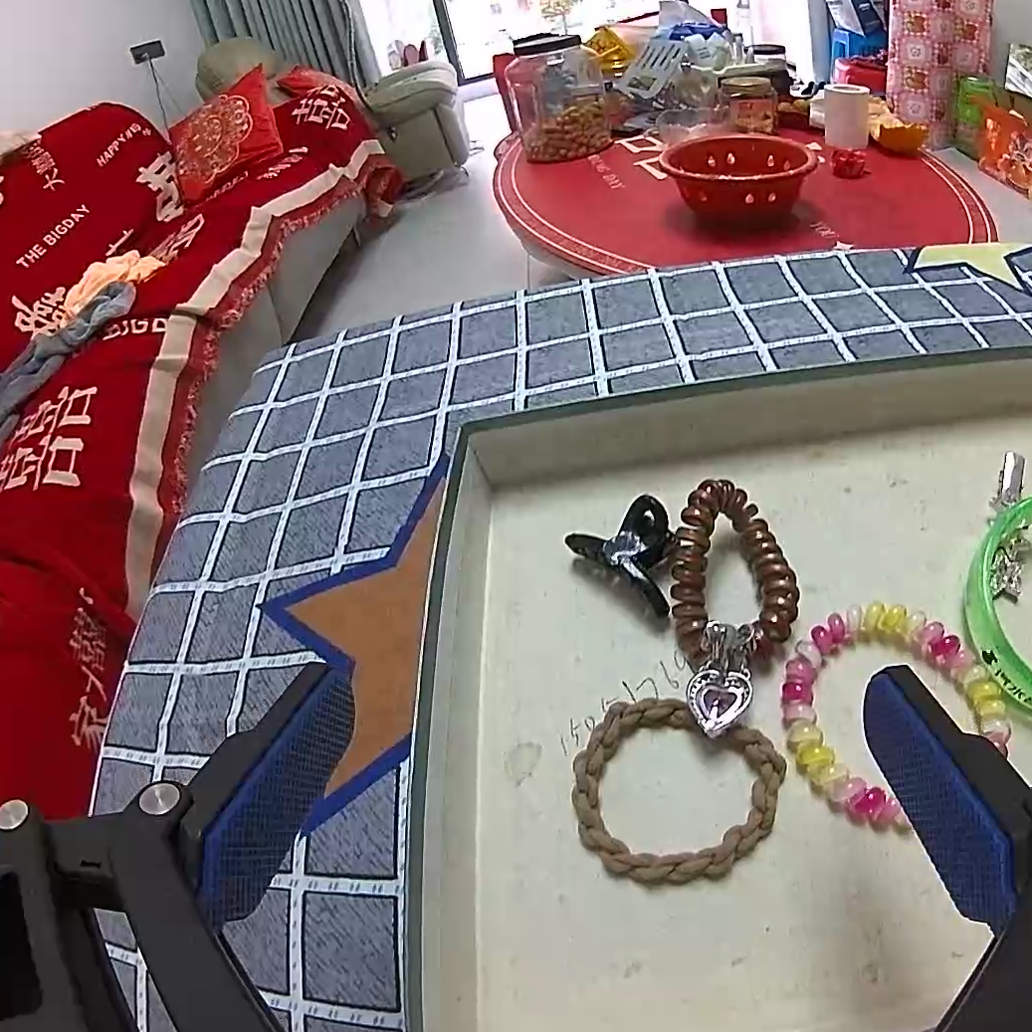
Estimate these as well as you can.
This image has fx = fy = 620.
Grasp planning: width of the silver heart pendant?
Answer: 18 mm
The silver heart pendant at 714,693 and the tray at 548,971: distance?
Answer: 91 mm
